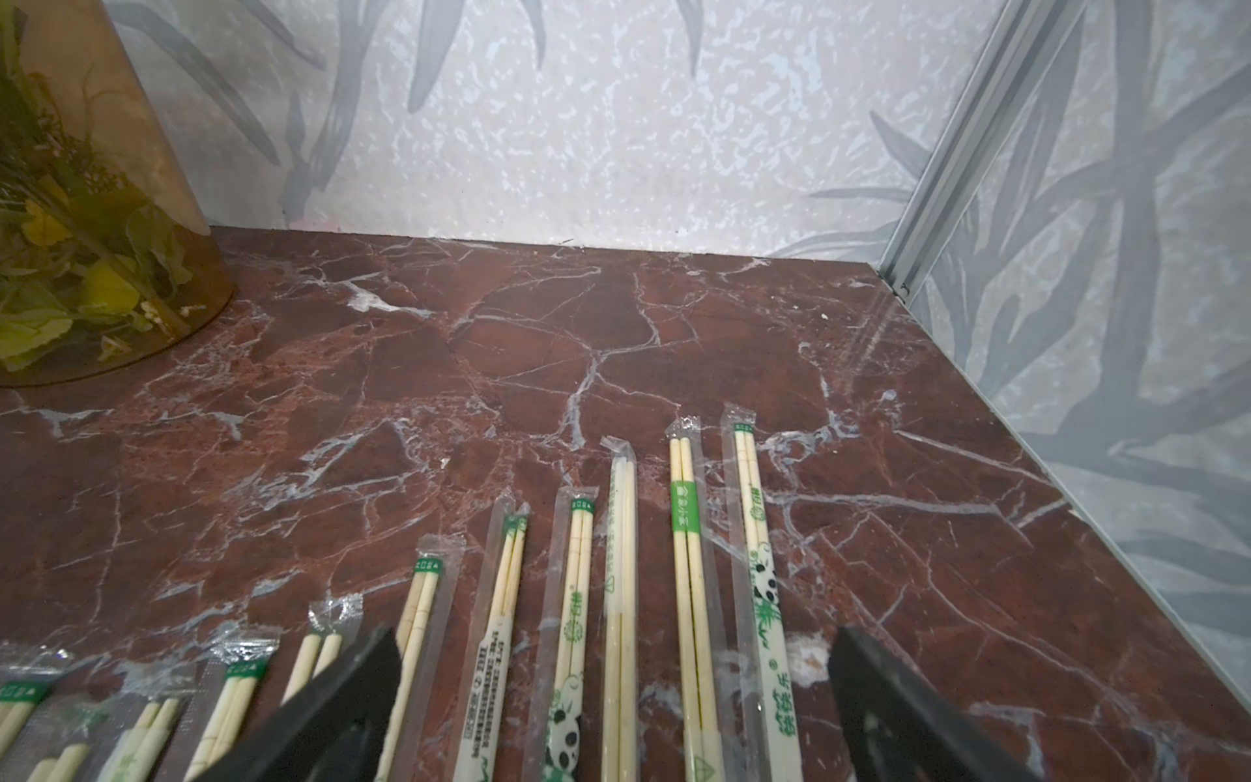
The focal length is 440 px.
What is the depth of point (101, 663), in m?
0.160
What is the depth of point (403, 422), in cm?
24.9
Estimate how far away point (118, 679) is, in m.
0.157
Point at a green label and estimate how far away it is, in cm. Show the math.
Location: (684, 498)
Edge pixels: (684, 481), (686, 531)
Size in the image = sqrt((686 - 684)^2 + (531 - 481)^2) = 50 px
Physical size: about 2.4 cm
Distance from the camera = focal length * physical size / size in the image = 440 * 2.4 / 50 = 21.1 cm
